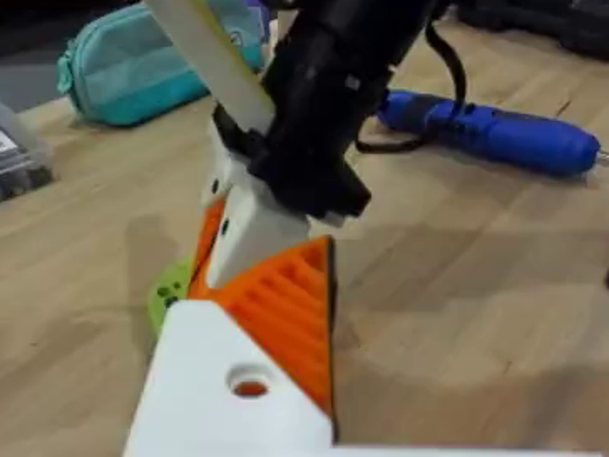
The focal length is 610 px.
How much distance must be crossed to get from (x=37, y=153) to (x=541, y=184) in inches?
17.00

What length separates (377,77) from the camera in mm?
300

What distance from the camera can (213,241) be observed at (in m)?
0.332

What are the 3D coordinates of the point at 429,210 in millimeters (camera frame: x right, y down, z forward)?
(104, -15, 502)

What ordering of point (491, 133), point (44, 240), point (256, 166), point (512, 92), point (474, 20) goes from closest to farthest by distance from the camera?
point (256, 166) < point (44, 240) < point (491, 133) < point (512, 92) < point (474, 20)

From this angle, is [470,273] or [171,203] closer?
[470,273]

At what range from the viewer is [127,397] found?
35.2cm

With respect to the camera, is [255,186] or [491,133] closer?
[255,186]

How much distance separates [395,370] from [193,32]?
0.736 feet

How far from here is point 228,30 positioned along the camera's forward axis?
2.269 feet

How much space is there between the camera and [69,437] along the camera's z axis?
0.331m

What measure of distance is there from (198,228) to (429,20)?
0.250 m

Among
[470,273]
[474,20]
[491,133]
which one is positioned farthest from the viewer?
[474,20]

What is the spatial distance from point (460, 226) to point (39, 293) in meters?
0.315

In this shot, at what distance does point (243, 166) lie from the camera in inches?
11.81

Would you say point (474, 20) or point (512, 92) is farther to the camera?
point (474, 20)

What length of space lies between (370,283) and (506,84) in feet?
1.287

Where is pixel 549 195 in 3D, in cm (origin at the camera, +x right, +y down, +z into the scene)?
(21.3, -2.9, 52.2)

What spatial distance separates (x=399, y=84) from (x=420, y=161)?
0.172m

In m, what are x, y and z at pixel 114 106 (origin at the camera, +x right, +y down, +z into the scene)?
(-0.182, -0.117, 0.594)

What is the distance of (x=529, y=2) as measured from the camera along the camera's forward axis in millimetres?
802

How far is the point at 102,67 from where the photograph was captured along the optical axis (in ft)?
1.908

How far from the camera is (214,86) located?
27.6cm
